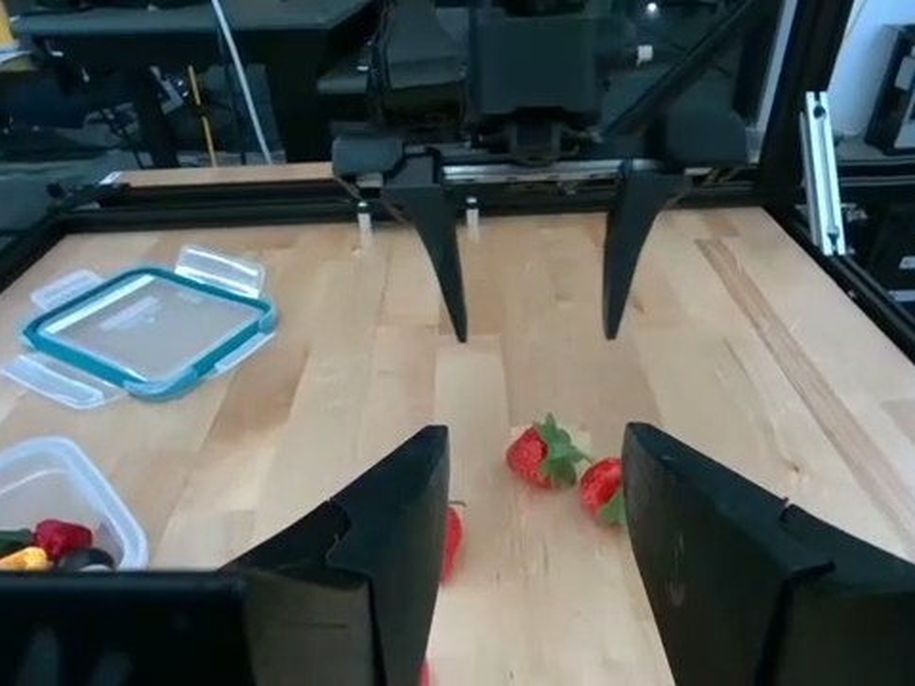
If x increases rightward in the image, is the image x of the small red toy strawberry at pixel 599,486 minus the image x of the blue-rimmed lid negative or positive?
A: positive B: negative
A

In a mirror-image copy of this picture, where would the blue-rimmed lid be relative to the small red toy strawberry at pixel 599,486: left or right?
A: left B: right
B

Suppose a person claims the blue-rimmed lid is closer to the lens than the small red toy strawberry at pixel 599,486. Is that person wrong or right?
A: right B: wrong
B

